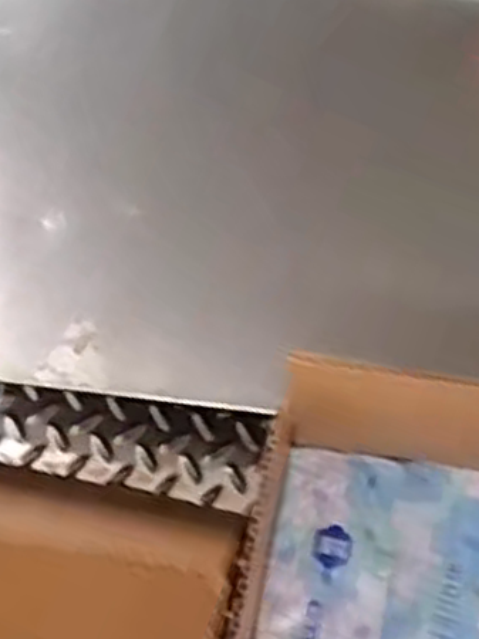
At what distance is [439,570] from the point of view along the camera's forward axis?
713 mm

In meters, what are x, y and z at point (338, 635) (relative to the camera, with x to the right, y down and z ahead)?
(0.071, 0.217, 0.708)

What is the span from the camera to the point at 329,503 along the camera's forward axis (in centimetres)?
72.8

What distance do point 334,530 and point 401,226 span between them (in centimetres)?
29.9

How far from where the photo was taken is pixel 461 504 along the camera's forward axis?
0.718 metres

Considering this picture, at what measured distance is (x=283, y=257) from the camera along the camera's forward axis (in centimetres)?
62.2

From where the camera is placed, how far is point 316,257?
62.3cm

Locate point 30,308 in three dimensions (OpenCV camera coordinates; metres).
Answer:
(-0.130, -0.009, 0.616)

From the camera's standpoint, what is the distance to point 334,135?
87.4cm

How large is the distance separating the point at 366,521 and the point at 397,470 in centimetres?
4.3

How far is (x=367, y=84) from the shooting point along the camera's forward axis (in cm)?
84.1

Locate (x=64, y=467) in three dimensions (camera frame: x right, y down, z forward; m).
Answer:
(-0.155, 0.129, 0.901)

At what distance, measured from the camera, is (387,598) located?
714 mm

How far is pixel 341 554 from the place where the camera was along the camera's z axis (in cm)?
72.1
